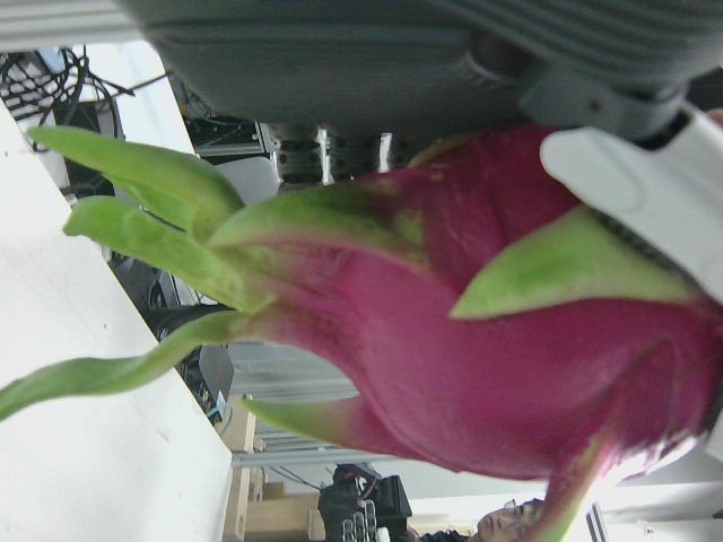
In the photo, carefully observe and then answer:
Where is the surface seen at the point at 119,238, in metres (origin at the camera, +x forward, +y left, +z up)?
(0.128, 0.060, 0.007)

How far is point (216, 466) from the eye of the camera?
1.27 metres

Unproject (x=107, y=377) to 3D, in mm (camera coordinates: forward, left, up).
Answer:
(137, 67, -29)

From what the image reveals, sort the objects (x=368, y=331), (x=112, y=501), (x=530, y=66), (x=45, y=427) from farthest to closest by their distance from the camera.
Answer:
1. (x=112, y=501)
2. (x=45, y=427)
3. (x=368, y=331)
4. (x=530, y=66)

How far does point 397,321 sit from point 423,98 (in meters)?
0.04

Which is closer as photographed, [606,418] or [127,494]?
[606,418]

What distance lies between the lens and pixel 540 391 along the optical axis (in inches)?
3.58

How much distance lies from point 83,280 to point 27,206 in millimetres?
144

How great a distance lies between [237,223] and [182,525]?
44.36 inches

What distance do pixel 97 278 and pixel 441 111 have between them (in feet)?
2.61

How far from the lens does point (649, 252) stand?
0.08 m

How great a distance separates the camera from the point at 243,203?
0.11 meters

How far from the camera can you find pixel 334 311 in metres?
0.10

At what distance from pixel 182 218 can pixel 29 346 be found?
2.014 ft

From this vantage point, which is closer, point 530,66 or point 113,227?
point 530,66

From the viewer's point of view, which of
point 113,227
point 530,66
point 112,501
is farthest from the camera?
point 112,501

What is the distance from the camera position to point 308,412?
12.6 cm

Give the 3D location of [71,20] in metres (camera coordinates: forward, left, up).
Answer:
(0.509, 0.285, 0.243)

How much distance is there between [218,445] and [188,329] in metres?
1.28

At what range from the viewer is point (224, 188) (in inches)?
4.48

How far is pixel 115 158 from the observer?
0.390 feet

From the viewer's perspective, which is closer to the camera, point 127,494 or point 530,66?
point 530,66

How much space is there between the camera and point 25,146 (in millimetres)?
624
